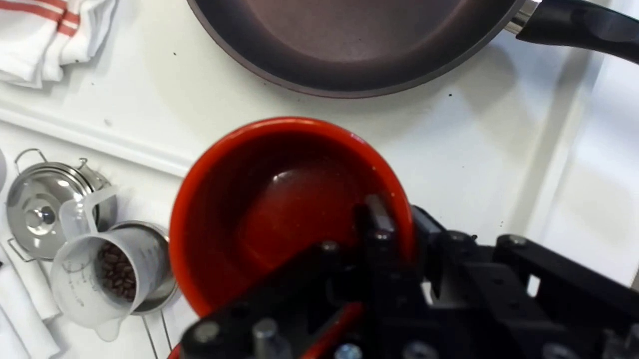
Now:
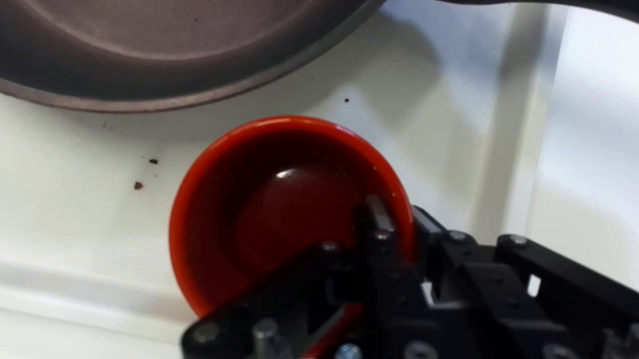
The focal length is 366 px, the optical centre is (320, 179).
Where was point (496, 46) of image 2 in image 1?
[557, 65]
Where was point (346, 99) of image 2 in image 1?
[450, 94]
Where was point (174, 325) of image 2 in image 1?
hidden
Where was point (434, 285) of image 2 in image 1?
on the gripper
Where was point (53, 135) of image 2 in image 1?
[268, 104]
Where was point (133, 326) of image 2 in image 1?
hidden
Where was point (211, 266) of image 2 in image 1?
moved
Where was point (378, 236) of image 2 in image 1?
on the gripper
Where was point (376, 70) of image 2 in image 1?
[472, 76]
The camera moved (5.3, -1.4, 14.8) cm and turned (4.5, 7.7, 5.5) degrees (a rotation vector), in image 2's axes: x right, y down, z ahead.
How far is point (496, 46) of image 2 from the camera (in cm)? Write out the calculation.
Match in image 1: (557, 65)
Lens distortion: small
Corrected for the turn = (557, 65) rotated by (-4.5, -7.7, -5.5) degrees = (479, 85)
Shift in y = 85 − 46 = 39 px
Pixels from centre = 85 − 179 = -94 px
Depth = (focal length × move down − pixels from centre × move ahead) / shift = (366 × (-1.4) − (-94) × 14.8) / 39 = (-512.4 − (-1391.2)) / 39 = 878.8 / 39 = 22.5 cm
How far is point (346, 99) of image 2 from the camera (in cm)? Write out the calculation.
Match in image 1: (450, 94)
Lens distortion: small
Corrected for the turn = (450, 94) rotated by (-4.5, -7.7, -5.5) degrees = (388, 117)
Shift in x = 388 − 346 = 42 px
Pixels from centre = 388 − 320 = 68 px
Depth = (focal length × move right − pixels from centre × move ahead) / shift = (366 × 5.3 − 68 × 14.8) / 42 = (1939.8 − 1006.4) / 42 = 933.4 / 42 = 22.2 cm
